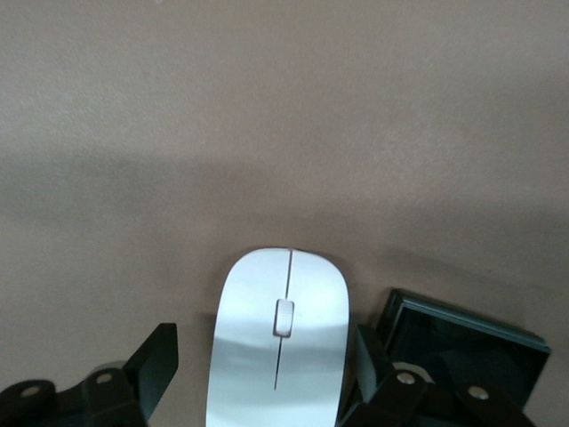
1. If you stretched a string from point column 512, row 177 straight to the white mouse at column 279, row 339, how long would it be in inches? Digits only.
4.9
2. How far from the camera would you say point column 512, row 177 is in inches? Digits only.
6.1
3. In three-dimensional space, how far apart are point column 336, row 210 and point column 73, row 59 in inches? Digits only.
5.2
